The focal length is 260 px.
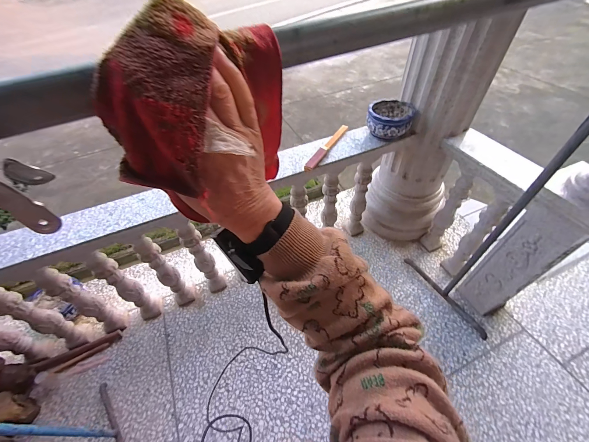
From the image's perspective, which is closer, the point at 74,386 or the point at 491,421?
the point at 491,421

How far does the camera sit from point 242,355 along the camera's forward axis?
137.1cm

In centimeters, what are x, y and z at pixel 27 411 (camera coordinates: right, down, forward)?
(-122.6, 87.3, 119.7)

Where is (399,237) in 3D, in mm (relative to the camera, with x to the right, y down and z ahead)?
(718, 109, 1776)

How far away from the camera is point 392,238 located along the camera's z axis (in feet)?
5.87

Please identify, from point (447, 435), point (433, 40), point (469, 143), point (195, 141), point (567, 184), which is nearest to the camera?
point (195, 141)

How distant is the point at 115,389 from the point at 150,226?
35.31 inches

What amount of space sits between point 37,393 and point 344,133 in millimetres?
1991

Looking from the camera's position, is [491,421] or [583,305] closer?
[491,421]

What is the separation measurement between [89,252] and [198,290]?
26.69 inches

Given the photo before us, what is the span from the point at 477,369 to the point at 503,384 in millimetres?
109

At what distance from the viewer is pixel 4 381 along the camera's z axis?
1203 mm

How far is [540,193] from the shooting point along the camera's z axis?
3.082 ft

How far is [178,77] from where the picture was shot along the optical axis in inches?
6.49

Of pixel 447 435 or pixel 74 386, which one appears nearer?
pixel 447 435

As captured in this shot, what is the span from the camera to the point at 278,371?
1.31 m

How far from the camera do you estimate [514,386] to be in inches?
47.84

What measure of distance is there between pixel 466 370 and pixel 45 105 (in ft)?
5.53

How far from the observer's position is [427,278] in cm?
156.5

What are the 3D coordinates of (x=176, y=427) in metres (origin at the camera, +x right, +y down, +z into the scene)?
(-0.534, 0.936, 1.180)

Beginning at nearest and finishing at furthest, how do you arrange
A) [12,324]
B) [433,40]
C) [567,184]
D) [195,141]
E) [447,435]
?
[195,141] < [447,435] < [567,184] < [433,40] < [12,324]

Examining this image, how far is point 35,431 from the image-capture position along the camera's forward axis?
31.42 inches

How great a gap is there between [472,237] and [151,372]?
72.07 inches
